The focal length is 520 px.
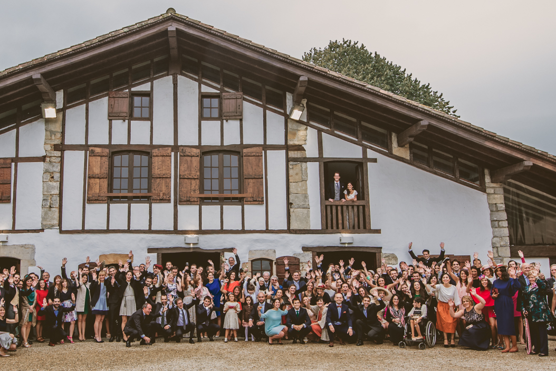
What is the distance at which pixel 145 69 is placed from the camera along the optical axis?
14.6 metres

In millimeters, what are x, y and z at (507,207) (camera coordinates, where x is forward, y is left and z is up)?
(14827, -6172, -604)

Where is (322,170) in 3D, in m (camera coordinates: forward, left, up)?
(14.24, -1.14, 0.39)

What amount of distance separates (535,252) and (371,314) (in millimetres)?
6352

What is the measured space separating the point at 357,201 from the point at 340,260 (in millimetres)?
1740

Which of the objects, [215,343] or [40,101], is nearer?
[215,343]

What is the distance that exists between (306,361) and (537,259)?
9.07 meters

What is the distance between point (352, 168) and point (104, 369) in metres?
9.64

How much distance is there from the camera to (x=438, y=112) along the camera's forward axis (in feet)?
43.5

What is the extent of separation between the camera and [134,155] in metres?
14.0

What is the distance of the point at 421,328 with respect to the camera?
33.5 feet

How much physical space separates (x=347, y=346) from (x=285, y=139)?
6204mm

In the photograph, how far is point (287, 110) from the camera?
1445cm

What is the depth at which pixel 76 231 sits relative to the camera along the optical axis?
1304 cm

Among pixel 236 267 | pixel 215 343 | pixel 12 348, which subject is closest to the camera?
pixel 12 348

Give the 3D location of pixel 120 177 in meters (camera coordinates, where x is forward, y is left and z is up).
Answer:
(13.77, 4.31, 0.22)

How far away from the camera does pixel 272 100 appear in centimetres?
1469

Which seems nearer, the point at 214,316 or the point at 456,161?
the point at 214,316

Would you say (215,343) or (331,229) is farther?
(331,229)

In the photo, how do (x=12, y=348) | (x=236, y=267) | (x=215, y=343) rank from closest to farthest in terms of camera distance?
(x=12, y=348) → (x=215, y=343) → (x=236, y=267)

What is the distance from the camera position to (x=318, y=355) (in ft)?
28.7

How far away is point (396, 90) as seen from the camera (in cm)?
2796

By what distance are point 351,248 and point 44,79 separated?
915cm
